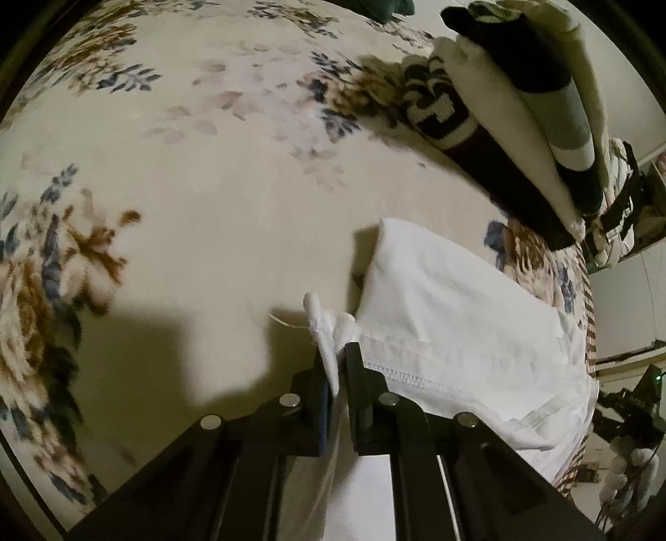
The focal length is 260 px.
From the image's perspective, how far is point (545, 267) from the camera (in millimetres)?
261

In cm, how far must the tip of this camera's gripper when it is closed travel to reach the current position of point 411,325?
4.5

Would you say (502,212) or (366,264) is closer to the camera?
(366,264)

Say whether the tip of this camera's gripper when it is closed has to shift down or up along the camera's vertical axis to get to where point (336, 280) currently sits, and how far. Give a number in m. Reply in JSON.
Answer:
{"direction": "up", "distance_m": 0.037}

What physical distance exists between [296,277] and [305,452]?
9.4 centimetres

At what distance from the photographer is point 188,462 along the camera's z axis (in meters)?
0.049

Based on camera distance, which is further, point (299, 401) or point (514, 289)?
point (514, 289)

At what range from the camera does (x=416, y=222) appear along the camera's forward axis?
0.186 meters

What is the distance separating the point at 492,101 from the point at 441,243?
0.556ft

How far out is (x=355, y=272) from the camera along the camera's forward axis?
154 mm

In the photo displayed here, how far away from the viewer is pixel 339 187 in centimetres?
16.9

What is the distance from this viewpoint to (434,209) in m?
0.199

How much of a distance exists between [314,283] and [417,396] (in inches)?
3.37

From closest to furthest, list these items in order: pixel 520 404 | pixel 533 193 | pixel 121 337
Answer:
pixel 121 337, pixel 520 404, pixel 533 193

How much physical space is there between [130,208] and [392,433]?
0.170 meters

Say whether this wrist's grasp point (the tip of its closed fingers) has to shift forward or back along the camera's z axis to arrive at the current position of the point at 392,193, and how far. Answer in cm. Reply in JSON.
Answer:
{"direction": "forward", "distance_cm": 5.6}

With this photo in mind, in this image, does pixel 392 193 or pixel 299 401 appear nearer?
pixel 299 401

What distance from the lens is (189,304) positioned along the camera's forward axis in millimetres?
112

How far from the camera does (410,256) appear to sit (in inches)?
5.89

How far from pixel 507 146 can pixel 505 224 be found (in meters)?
0.091

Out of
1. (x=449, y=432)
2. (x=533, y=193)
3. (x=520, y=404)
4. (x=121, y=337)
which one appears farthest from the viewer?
(x=533, y=193)

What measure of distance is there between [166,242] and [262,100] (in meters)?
0.145

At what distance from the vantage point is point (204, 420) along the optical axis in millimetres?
65

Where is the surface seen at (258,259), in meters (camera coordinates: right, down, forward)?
(-0.041, -0.013, 0.133)

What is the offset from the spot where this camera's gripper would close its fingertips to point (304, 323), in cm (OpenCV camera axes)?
(-1.6, -1.4, 0.3)

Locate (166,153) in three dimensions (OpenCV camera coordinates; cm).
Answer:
(-11.2, -8.7, 12.7)

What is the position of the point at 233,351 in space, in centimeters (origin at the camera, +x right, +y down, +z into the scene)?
(-4.9, 3.3, 11.5)
